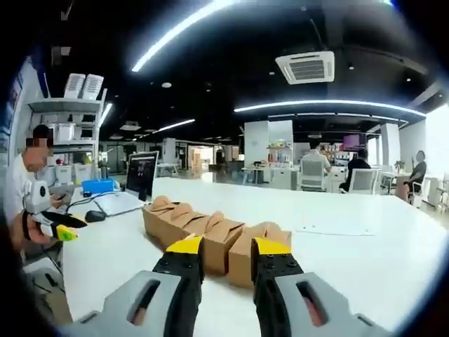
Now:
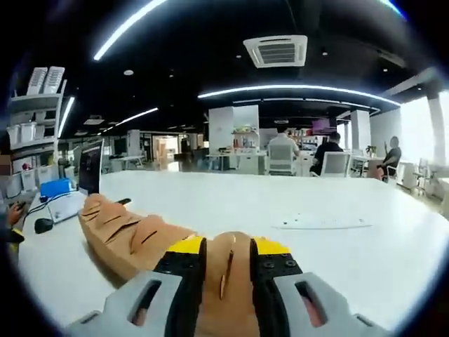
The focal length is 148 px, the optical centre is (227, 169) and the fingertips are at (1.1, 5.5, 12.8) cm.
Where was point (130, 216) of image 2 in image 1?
[195, 213]
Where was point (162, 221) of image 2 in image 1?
[223, 216]
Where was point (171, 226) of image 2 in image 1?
[228, 220]
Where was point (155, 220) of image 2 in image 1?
[219, 214]
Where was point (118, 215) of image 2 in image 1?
[186, 212]
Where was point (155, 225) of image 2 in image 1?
[219, 217]
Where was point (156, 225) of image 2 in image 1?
[220, 218]
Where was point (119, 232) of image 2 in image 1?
[191, 222]
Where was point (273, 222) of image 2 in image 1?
[293, 226]
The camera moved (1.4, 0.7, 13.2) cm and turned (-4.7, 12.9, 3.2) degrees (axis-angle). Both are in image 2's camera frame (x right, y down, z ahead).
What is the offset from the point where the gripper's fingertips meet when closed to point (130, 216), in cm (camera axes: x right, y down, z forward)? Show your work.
Match in image 1: (195, 213)
Lens distortion: too large to triangulate
Depth ≈ 20.2 cm
Right of the camera ≈ -16.4 cm
Down from the camera ≈ 8.0 cm
From the fingertips = (right, down, depth) - fingertips = (-16.4, 8.0, 20.2) - (1.1, 5.5, 12.8) = (-17.5, 2.5, 7.4) cm
If I closed now, would that point be between the fingertips? no
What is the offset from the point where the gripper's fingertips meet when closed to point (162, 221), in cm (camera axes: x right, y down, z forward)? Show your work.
Match in image 1: (223, 216)
Lens distortion: too large to triangulate
Depth ≈ 17.8 cm
Right of the camera ≈ -8.9 cm
Down from the camera ≈ 7.0 cm
From the fingertips = (right, down, depth) - fingertips = (-8.9, 7.0, 17.8) - (1.1, 5.5, 12.8) = (-10.0, 1.5, 5.0) cm
If I closed now, would that point be between the fingertips? no
